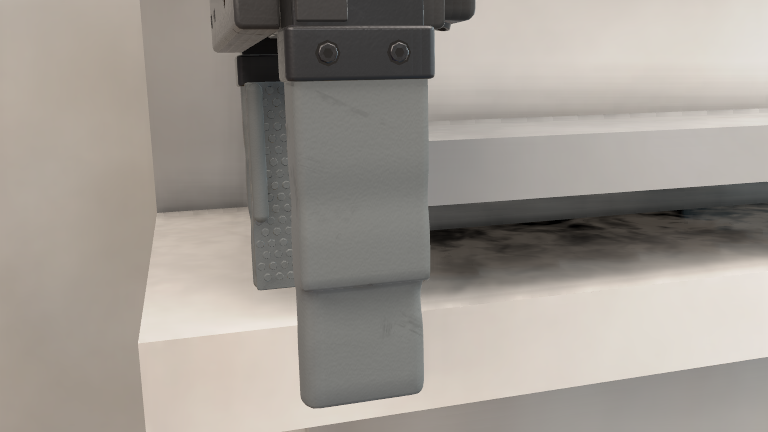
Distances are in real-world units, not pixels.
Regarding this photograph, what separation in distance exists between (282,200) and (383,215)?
110 millimetres

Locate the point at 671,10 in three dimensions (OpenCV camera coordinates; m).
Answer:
(0.223, -0.159, 0.553)

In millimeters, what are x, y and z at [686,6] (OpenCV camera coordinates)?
(236, -163, 556)

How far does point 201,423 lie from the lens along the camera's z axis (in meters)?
0.317

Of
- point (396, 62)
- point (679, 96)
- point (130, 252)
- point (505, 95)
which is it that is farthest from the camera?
point (130, 252)

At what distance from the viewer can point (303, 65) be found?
0.142m

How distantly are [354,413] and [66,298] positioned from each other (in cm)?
54.2

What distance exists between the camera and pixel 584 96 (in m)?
0.544

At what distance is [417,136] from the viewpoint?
0.153 m

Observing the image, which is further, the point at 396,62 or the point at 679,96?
the point at 679,96

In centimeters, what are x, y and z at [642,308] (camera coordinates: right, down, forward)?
(13.5, 4.8, 37.3)

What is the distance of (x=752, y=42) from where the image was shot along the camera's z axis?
0.578m

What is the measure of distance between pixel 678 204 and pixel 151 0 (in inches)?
18.58

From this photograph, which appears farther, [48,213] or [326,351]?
[48,213]

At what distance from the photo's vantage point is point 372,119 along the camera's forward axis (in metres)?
0.149

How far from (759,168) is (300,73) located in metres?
0.320

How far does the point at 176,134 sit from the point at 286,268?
1.328ft

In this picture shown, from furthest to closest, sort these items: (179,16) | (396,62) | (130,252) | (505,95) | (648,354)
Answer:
(130,252), (179,16), (505,95), (648,354), (396,62)

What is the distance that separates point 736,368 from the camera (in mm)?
629

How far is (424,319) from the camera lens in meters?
0.339

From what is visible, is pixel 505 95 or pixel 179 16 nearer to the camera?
pixel 505 95

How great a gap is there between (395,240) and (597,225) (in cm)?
40.6

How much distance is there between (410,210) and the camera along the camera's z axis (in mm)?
155
